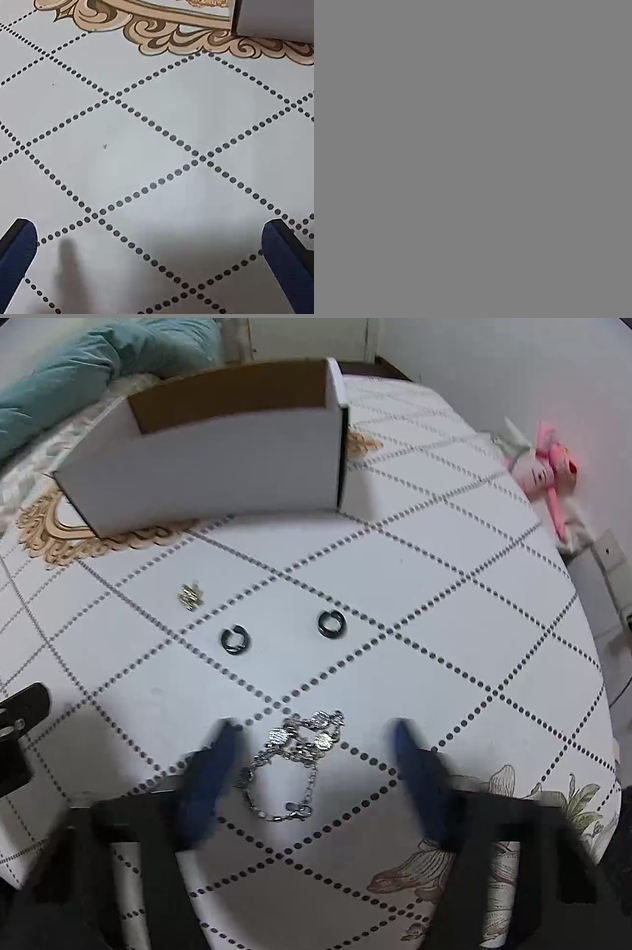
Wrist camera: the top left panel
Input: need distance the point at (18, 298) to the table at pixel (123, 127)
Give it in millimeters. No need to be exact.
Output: 117
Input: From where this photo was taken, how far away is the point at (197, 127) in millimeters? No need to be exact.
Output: 146
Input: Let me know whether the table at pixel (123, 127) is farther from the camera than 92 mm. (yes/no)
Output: Yes.
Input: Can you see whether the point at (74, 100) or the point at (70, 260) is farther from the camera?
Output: point at (74, 100)
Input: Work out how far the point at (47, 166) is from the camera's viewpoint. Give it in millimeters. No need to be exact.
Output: 149
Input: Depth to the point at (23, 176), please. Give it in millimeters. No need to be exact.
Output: 149
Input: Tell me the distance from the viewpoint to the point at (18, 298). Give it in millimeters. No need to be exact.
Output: 130
